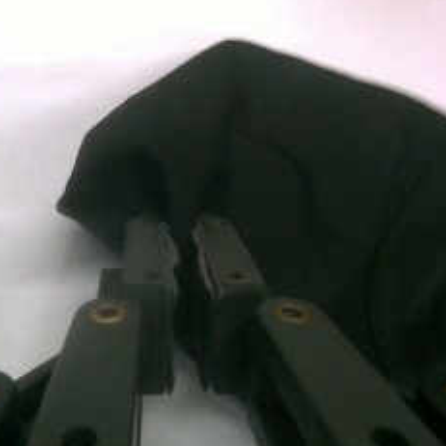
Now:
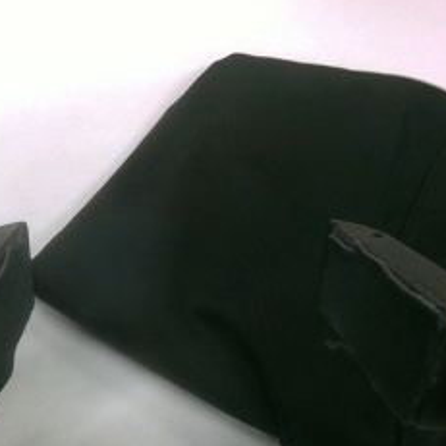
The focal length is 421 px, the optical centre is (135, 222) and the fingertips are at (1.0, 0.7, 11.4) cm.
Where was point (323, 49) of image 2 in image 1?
[323, 52]
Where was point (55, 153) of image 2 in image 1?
[48, 114]
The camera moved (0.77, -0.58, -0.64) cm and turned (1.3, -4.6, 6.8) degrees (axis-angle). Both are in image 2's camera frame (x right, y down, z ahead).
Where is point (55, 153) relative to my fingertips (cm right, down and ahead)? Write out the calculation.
In image 1: (48, 114)
Lens distortion: small
Without the rotation = (48, 114) rotated by (-1.3, 4.6, -6.8) degrees = (72, 134)
Shift in y = 134 - 153 = -19 px
Pixels from centre = 134 - 222 = -88 px
Depth = (focal length * move down - pixels from centre * move ahead) / shift = (421 * (-0.58) - (-88) * (-0.64)) / (-19) = (-244.18 - 56.32) / (-19) = -300.5 / (-19) = 15.8 cm
Right of the camera = (x - centre x) * depth / focal length = (55 - 135) * 15.8 / 421 = -3.0 cm
Down from the camera = (y - centre y) * depth / focal length = (153 - 222) * 15.8 / 421 = -2.6 cm
Offset = (right, down, depth) - fingertips = (-3.0, -2.6, 15.8) - (1.0, 0.7, 11.4) = (-4.0, -3.3, 4.4) cm
Between the fingers? no
